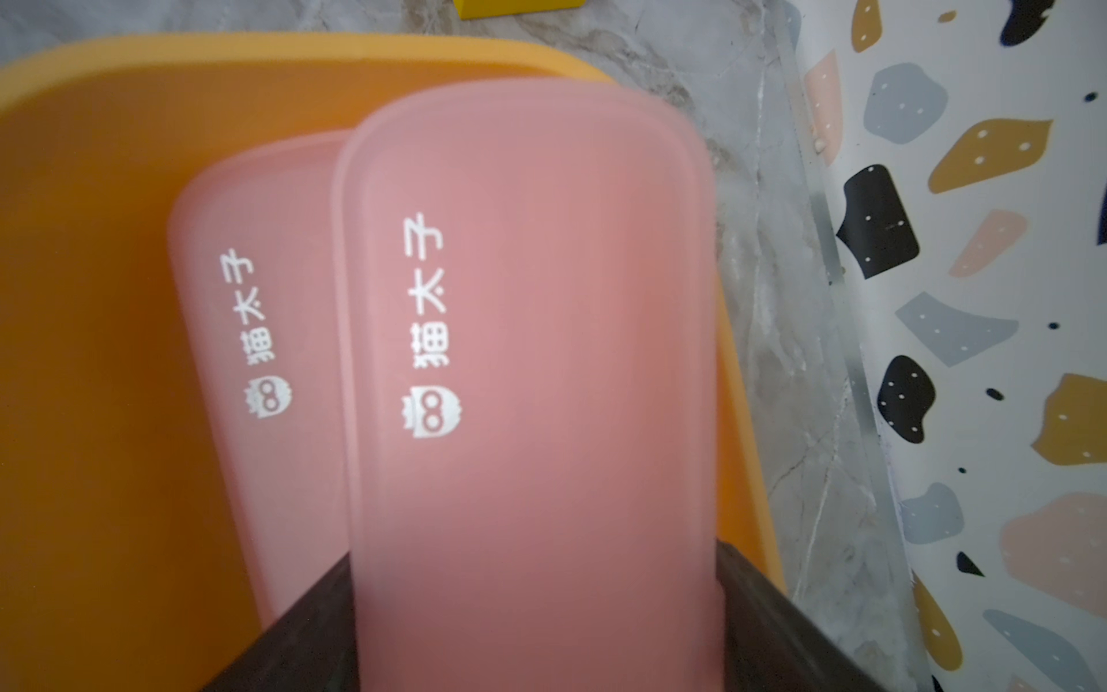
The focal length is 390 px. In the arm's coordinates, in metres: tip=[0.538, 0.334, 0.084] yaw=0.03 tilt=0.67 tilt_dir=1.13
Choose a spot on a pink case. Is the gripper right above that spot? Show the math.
Pink case: pixel (251, 212)
Spot straight below the gripper: (496, 501)
Gap right in the picture ≈ -0.071 m
Gap up in the picture ≈ 0.079 m
Picture right, in the arm's axes = (cos(yaw), sin(yaw)) = (cos(0.03), sin(0.03)) = (1.000, 0.030)
Picture up, in the arm's axes = (-sin(yaw), cos(yaw)) = (-0.030, 1.000)
Move = gap right · picture right + gap up · picture up = -0.071 · (1.000, 0.030) + 0.079 · (-0.030, 1.000) = (-0.073, 0.077) m
Goal = tip + move = (0.538, 0.334) + (-0.073, 0.077) = (0.465, 0.411) m
Distance to move = √((-0.073)² + 0.077²) = 0.106 m
Lined up (within 0.02 m)? 0.106 ≥ 0.02, so no
